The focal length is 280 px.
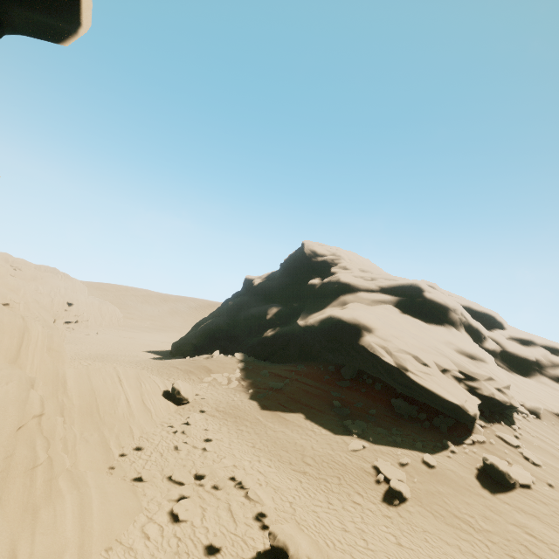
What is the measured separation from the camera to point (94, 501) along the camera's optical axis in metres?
8.16

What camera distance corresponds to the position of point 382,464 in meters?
13.2

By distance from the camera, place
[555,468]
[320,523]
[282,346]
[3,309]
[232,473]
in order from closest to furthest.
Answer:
[320,523] < [232,473] < [3,309] < [555,468] < [282,346]

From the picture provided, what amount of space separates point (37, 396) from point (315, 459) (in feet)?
38.6

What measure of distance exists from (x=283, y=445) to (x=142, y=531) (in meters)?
7.91

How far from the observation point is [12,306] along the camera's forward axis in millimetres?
19641

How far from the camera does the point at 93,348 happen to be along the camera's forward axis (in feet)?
121

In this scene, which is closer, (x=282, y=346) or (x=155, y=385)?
(x=155, y=385)

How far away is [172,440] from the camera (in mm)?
13961

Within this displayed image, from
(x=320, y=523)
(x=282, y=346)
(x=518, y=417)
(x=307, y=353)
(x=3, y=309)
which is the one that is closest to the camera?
(x=320, y=523)

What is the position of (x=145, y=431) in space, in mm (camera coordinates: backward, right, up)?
(-14367, -6892, -7835)

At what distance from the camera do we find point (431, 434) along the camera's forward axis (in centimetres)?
1611

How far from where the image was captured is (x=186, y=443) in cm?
1373

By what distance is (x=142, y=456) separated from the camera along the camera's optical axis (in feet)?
39.7

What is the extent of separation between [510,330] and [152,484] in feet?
122

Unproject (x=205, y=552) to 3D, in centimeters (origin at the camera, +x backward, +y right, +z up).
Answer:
(-778, -205, -760)

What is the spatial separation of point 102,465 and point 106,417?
3358mm

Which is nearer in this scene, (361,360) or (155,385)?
(155,385)

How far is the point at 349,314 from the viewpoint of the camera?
945 inches

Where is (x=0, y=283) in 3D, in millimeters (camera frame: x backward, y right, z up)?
(-22656, -22621, -319)

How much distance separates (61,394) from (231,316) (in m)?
27.0

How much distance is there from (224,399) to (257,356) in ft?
39.8

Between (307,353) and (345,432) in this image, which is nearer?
(345,432)
